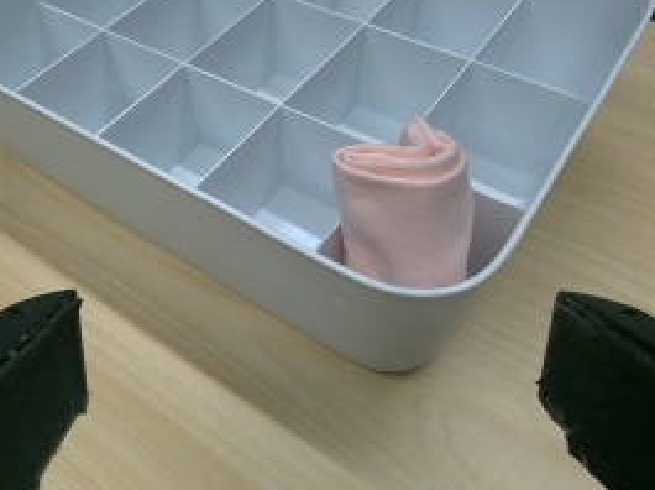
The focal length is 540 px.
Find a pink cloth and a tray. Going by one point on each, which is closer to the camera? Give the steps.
Pink cloth: pixel (404, 184), depth: about 18.9 cm
Tray: pixel (176, 95), depth: about 28.5 cm
Comparison: 18.9 < 28.5
Closer to the camera: pink cloth
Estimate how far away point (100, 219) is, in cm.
29.9
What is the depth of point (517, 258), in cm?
27.0
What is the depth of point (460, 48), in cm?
34.0
